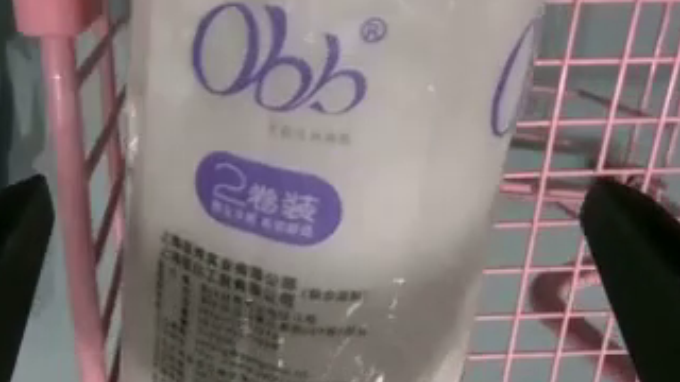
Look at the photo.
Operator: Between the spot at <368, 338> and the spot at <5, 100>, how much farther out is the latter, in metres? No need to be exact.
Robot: My estimate is 0.69 metres.
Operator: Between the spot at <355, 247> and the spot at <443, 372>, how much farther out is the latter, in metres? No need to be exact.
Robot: My estimate is 0.02 metres.
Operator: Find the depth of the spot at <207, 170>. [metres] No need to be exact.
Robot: I'd say 0.11 metres.
